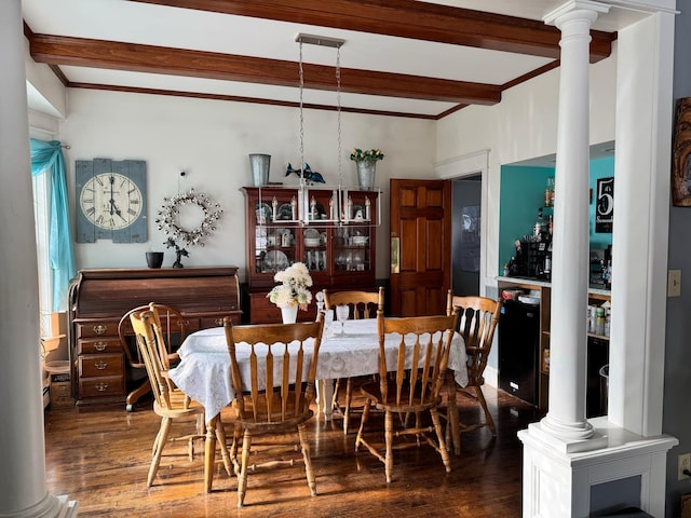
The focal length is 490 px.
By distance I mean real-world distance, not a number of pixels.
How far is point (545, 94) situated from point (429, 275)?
6.99 ft

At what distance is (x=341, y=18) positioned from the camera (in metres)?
2.78

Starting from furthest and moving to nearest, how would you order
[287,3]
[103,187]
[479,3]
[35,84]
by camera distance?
[103,187]
[35,84]
[287,3]
[479,3]

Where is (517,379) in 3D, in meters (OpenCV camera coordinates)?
(1.47, 1.03, 4.21)

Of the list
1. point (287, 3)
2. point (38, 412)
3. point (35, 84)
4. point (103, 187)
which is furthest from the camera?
point (103, 187)

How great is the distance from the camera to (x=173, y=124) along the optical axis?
4.70 metres

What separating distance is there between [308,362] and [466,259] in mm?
4577

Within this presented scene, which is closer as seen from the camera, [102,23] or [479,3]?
[479,3]

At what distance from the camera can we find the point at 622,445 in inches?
81.6

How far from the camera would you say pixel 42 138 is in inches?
166

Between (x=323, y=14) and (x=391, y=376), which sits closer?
(x=323, y=14)

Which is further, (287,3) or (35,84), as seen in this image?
(35,84)

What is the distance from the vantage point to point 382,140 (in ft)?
17.7

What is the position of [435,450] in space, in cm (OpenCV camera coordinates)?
(59, 125, 321)

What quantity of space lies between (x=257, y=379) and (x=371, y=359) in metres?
0.72

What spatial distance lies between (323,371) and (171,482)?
41.7 inches

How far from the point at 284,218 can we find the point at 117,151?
1.65 meters

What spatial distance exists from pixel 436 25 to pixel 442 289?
3011mm

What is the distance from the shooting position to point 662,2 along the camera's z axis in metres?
2.08

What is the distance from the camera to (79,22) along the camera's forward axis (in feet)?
10.3

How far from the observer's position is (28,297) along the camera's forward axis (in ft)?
4.82

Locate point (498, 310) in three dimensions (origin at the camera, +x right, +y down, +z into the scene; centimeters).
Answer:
(102, 34, 328)

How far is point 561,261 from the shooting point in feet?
6.63
